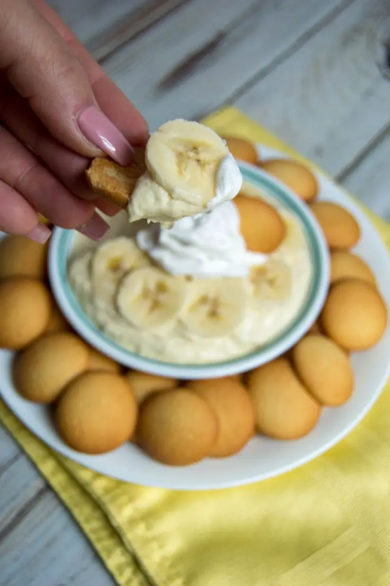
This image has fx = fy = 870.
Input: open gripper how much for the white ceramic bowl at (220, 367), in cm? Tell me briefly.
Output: Maybe 11.8 cm.
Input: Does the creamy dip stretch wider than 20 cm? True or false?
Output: False.
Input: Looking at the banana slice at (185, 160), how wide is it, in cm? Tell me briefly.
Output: Best guess: 3.0 cm.
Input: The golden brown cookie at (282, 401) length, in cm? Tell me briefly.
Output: close to 3.6 cm
